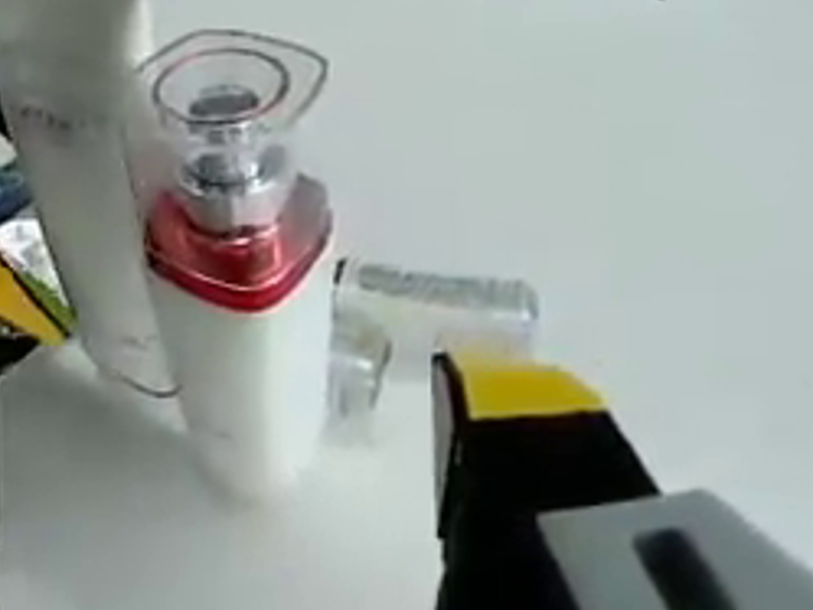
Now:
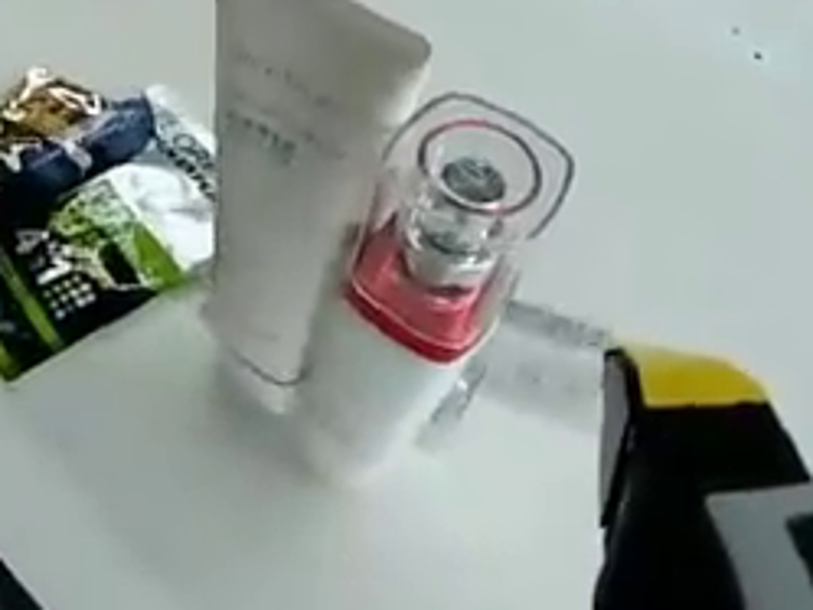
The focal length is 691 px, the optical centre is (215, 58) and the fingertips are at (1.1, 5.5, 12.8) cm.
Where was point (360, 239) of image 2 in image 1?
[148, 202]
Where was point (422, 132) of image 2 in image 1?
[161, 67]
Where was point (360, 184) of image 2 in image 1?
[131, 142]
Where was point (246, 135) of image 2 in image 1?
[28, 124]
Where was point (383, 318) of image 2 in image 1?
[185, 277]
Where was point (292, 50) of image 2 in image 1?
[30, 20]
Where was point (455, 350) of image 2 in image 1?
[262, 293]
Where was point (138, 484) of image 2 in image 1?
[46, 522]
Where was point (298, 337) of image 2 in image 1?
[154, 336]
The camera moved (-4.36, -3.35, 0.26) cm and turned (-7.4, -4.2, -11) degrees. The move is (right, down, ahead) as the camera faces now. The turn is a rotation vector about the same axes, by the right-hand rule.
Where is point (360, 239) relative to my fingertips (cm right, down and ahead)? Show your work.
Same point in image 1: (148, 202)
Lens distortion: small
Without the rotation = (148, 202) rotated by (7.4, 4.2, 11) degrees = (182, 101)
Parallax in x = 182 - 360 = -178 px
Pixels from centre = 182 - 215 = -33 px
Depth = (focal length * move right - pixels from centre * move ahead) / parallax = (691 * (-4.36) - (-33) * 0.26) / (-178) = (-3012.76 - (-8.58)) / (-178) = -3004.18 / (-178) = 16.9 cm
Right of the camera ≈ 3.7 cm
Down from the camera ≈ 4.6 cm
Offset = (right, down, depth) - fingertips = (3.7, 4.6, 16.9) - (1.1, 5.5, 12.8) = (2.6, -0.9, 4.1) cm
Between the fingers? no
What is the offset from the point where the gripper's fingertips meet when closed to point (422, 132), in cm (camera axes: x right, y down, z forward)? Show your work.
Same point in image 1: (161, 67)
Lens distortion: small
Without the rotation = (161, 67) rotated by (7.4, 4.2, 11) degrees = (219, -28)
Parallax in x = 219 - 422 = -203 px
Pixels from centre = 219 - 215 = 4 px
Depth = (focal length * move right - pixels from centre * move ahead) / parallax = (691 * (-4.36) - 4 * 0.26) / (-203) = (-3012.76 - 1.04) / (-203) = -3013.8 / (-203) = 14.8 cm
Right of the camera ≈ 4.6 cm
Down from the camera ≈ 1.6 cm
Offset = (right, down, depth) - fingertips = (4.6, 1.6, 14.8) - (1.1, 5.5, 12.8) = (3.5, -3.9, 2.0) cm
Between the fingers? no
